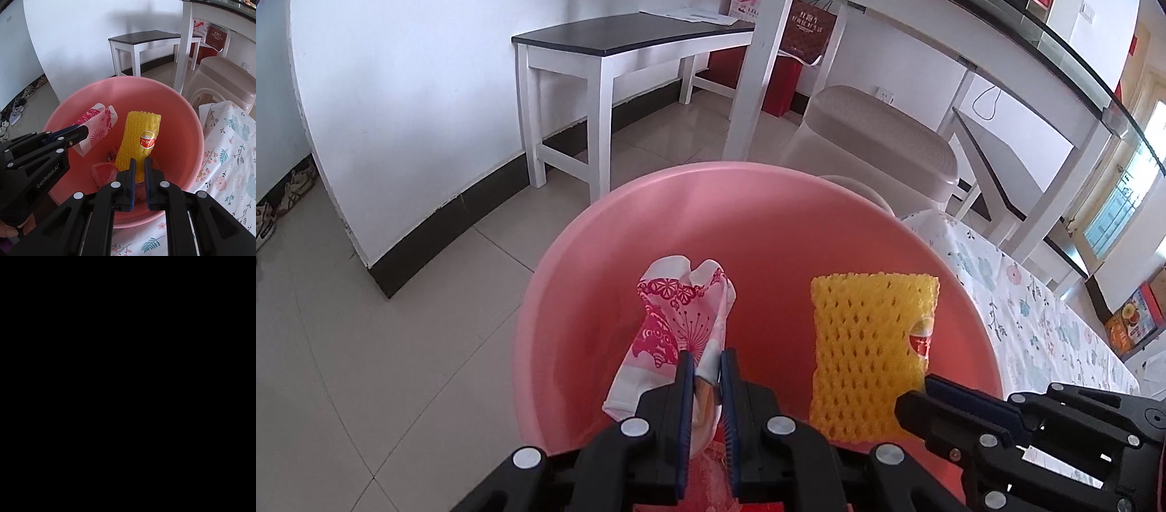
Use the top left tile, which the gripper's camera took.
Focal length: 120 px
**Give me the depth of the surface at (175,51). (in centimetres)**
About 121.4cm.

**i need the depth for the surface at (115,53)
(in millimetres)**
About 815mm.

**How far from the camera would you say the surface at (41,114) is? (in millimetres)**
About 1026mm.

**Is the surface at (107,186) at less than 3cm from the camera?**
No.

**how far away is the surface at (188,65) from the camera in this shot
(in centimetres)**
About 123.8cm.

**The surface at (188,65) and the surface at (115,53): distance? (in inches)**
About 38.5in.

